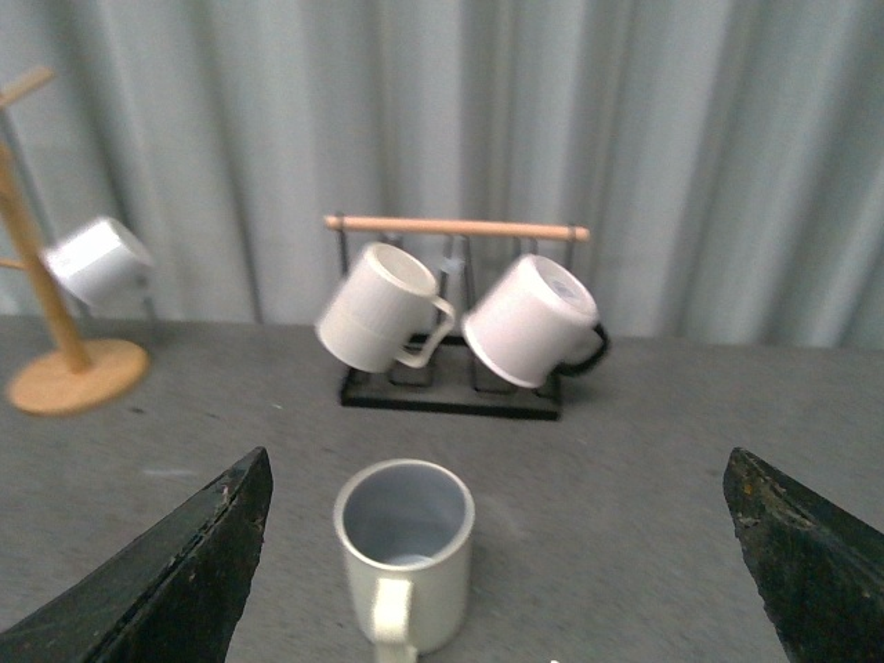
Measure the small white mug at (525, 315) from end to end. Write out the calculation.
Actual size ≈ 12.2 cm
Opposite edges: (494, 284), (582, 372)
Size in the image = √((582 − 494)² + (372 − 284)²) = 124 px
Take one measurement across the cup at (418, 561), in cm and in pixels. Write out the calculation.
Actual size ≈ 7.2 cm
Opposite edges: (344, 561), (468, 561)
Size in the image = 468 − 344 = 124 px
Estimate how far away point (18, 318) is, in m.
0.715
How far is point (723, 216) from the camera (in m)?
0.641
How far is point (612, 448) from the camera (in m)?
0.511
